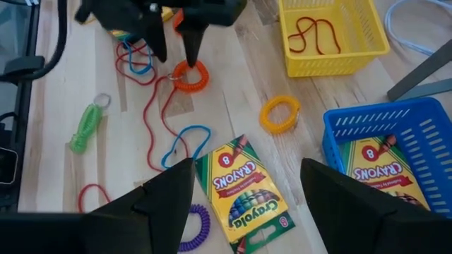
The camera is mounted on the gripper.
The yellow basket at (352, 15) is offset from the crayola crayon box at (250, 207), in the camera's directions, by 6.0 inches right, 9.6 inches up and 3.0 inches forward.
Vertical direction of the yellow basket at (352, 15) from the blue basket at (413, 119) in the frame: up
The correct sideways move for the gripper to avoid the blue basket at (413, 119) is to the left.
